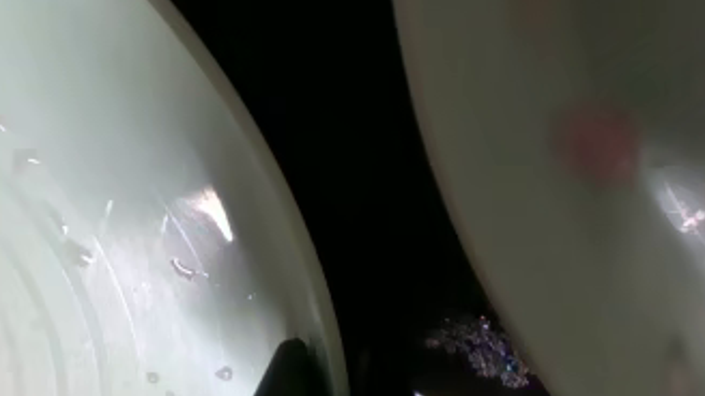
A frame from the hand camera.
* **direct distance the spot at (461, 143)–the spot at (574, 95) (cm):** 1.4
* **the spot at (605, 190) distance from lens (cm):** 8.3
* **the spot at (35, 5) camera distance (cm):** 8.3
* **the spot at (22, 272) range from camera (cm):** 10.0
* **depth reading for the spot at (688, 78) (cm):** 7.8
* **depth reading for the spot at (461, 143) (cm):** 8.1
